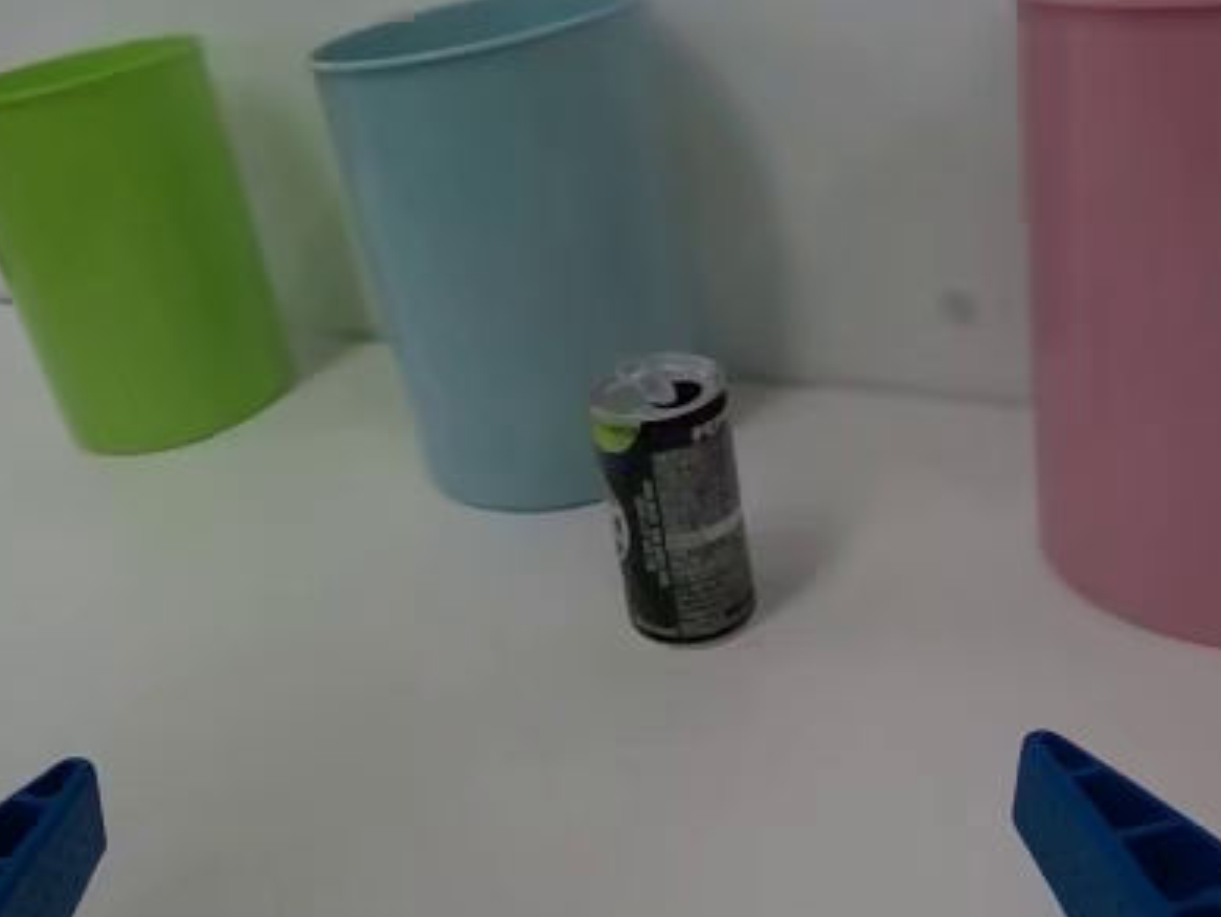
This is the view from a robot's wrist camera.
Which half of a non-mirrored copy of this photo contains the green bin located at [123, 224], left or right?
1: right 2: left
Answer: 2
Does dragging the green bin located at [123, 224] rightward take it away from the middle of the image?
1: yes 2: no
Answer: 2
